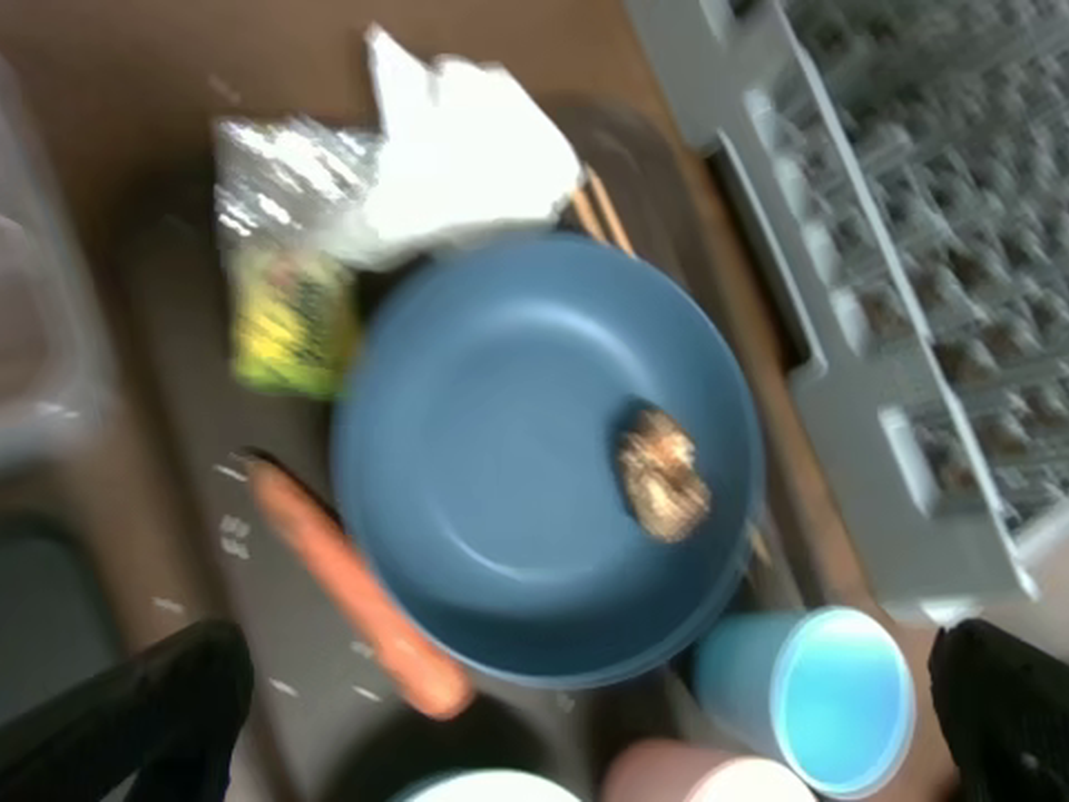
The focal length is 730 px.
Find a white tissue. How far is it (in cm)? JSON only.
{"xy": [475, 163], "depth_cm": 35.3}
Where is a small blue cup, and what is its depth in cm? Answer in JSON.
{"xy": [787, 656], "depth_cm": 32.8}
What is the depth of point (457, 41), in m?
0.40
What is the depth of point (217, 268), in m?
0.32
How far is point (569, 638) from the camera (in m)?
0.34
